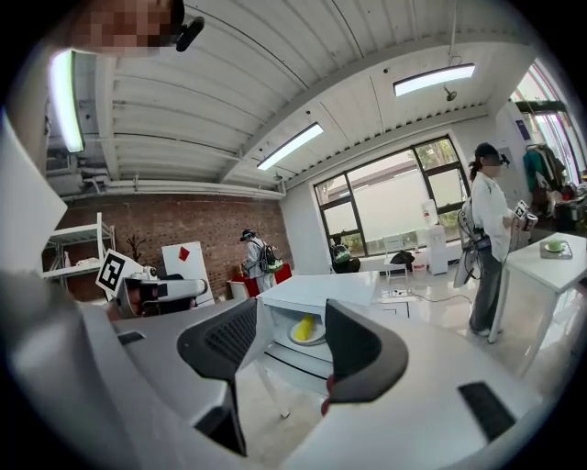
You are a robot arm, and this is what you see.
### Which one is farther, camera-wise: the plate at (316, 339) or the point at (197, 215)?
The point at (197, 215)

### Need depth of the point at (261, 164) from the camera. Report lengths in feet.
7 ft

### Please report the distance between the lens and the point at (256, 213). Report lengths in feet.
12 ft

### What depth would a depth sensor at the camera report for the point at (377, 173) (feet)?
9 ft

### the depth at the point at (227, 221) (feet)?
9 ft

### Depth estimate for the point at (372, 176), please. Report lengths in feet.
9 ft

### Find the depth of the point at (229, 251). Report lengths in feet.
9 ft

